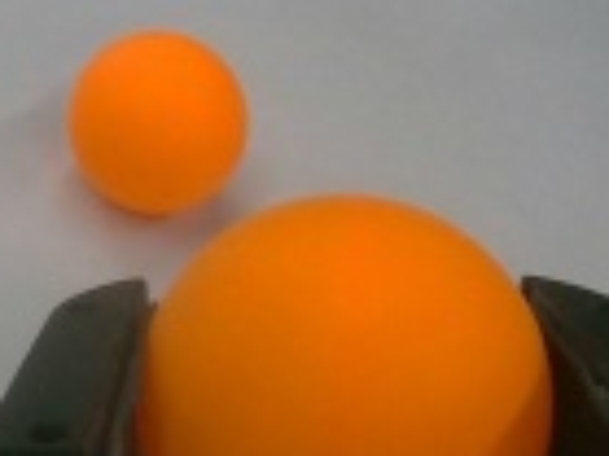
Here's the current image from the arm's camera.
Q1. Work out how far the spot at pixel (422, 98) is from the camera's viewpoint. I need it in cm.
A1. 28.6 cm

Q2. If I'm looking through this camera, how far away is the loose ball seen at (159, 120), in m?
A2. 0.197 m

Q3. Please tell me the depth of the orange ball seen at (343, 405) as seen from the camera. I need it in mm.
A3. 67 mm

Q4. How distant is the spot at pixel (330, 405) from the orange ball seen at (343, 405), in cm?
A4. 0.1 cm

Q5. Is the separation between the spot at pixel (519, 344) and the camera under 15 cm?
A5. yes

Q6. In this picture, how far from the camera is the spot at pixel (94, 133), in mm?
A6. 200 mm

